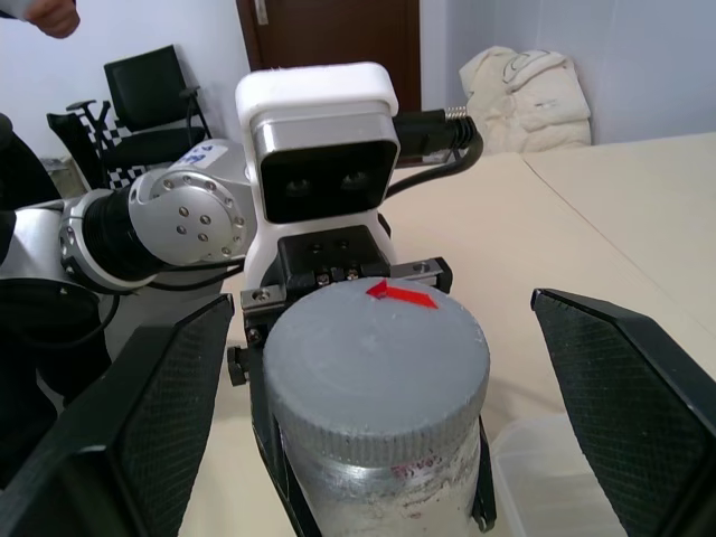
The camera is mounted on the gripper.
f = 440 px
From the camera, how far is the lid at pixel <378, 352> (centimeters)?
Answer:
8.8 centimetres
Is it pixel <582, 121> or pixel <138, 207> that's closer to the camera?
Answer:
pixel <138, 207>
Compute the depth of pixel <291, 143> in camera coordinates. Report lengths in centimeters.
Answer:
11.7 centimetres
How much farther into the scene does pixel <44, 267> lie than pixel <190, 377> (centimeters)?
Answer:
18.5 centimetres
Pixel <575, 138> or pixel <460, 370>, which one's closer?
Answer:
pixel <460, 370>
